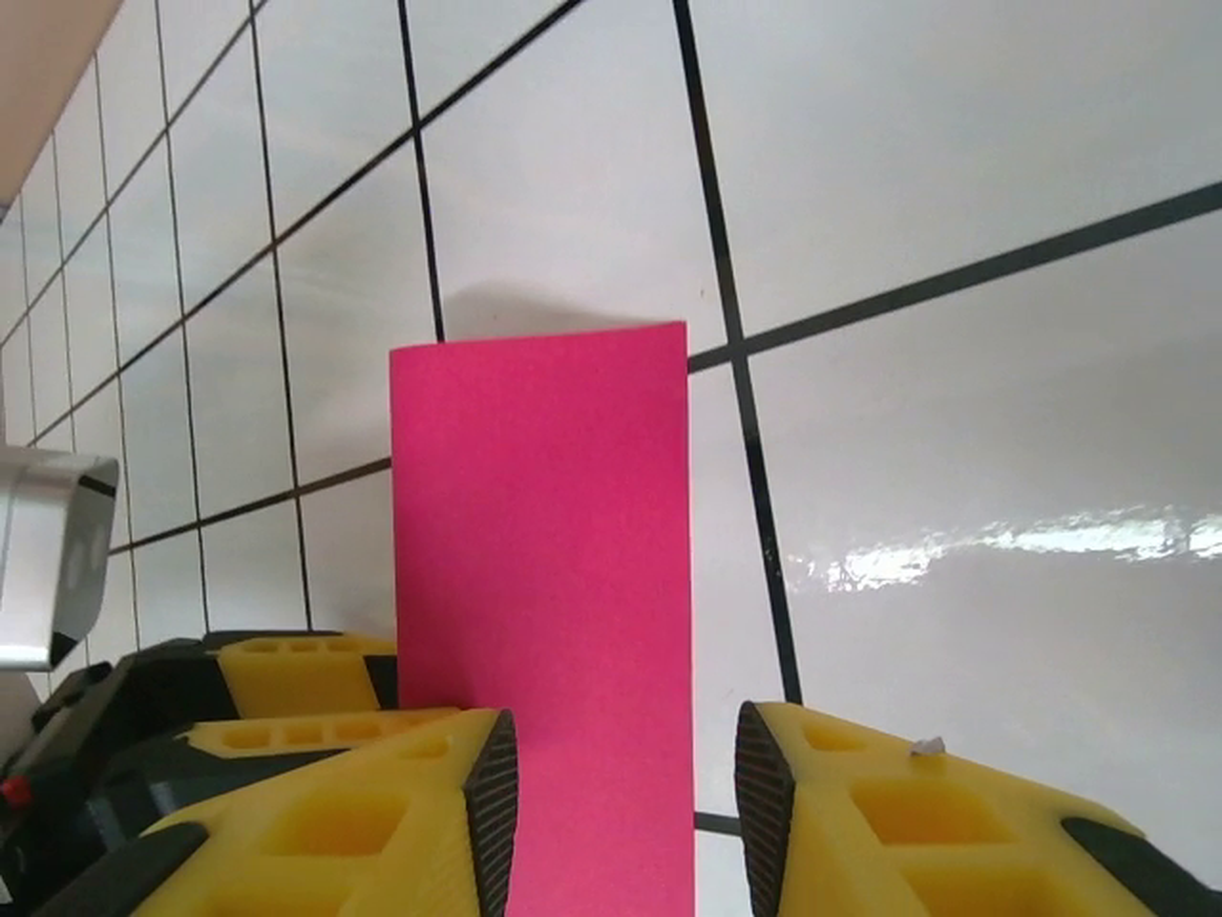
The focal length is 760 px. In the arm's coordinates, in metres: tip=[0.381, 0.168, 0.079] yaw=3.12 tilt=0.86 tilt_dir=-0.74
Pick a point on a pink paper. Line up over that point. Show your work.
Pink paper: at (541, 447)
Where the gripper would land: (859, 659)
Error right in the picture: about -0.075 m
Error up in the picture: about 0.045 m
Picture right, in the arm's axes = (cos(yaw), sin(yaw)) = (cos(3.12), sin(3.12)) = (-1.000, 0.022)
Picture up, in the arm's axes = (-sin(yaw), cos(yaw)) = (-0.022, -1.000)
Move = error right * picture right + error up * picture up = -0.075 * (-1.000, 0.022) + 0.045 * (-0.022, -1.000) = (0.074, -0.047) m
New position = tip + move = (0.381, 0.168) + (0.074, -0.047) = (0.455, 0.121) m
Length of the move = sqrt(0.074^2 + (-0.047)^2) = 0.088 m
Lined up to begin with (within 0.02 m)? 0.088 >= 0.02, so no
